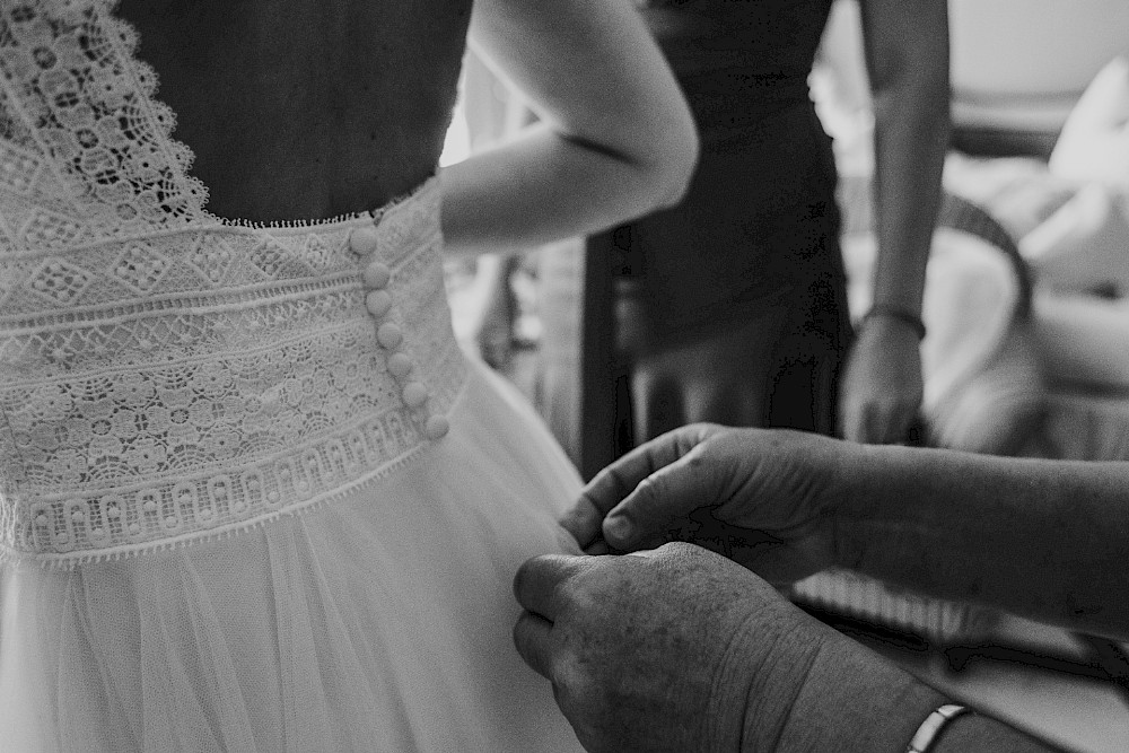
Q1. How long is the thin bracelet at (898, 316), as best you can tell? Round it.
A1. 0.06 meters

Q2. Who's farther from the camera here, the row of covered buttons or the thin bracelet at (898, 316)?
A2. The thin bracelet

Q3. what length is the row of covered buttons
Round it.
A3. 0.13 meters

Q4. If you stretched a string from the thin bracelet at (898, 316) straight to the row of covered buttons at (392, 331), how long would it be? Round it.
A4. 0.77 meters

